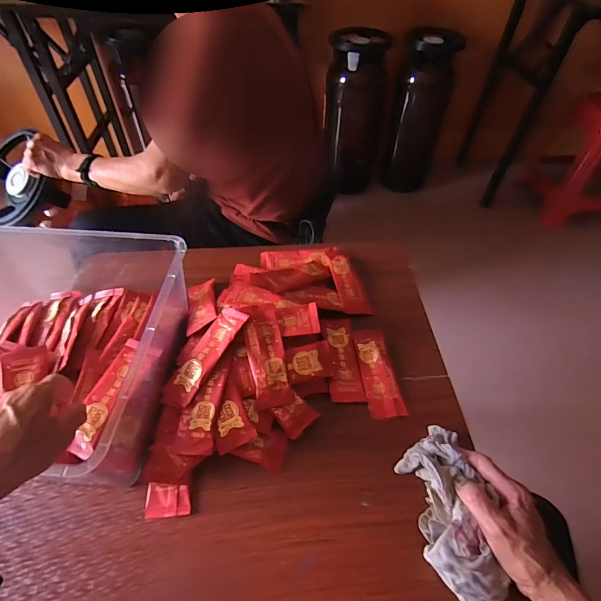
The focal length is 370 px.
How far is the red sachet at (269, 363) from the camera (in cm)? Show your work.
Endpoints: (255, 306), (277, 406)
Physical size ≈ 13.3 cm
Size in pixels = √((277 − 255)² + (406 − 306)²) = 102 px
Distance = focal length × physical size / size in pixels = 370 × 13.3 / 102 = 48.2 cm
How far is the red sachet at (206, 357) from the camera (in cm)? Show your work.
Endpoints: (237, 309), (170, 405)
Physical size ≈ 14.9 cm
Size in pixels = √((237 − 170)² + (405 − 309)²) = 117 px
Distance = focal length × physical size / size in pixels = 370 × 14.9 / 117 = 47.1 cm
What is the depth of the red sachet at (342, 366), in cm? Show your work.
Endpoints: (337, 319), (349, 403)
Physical size ≈ 12.1 cm
Size in pixels = √((349 − 337)² + (403 − 319)²) = 85 px
Distance = focal length × physical size / size in pixels = 370 × 12.1 / 85 = 52.7 cm
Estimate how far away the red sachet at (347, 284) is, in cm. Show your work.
Endpoints: (337, 253), (358, 314)
Physical size ≈ 10.7 cm
Size in pixels = √((358 − 337)² + (314 − 253)²) = 65 px
Distance = focal length × physical size / size in pixels = 370 × 10.7 / 65 = 60.9 cm
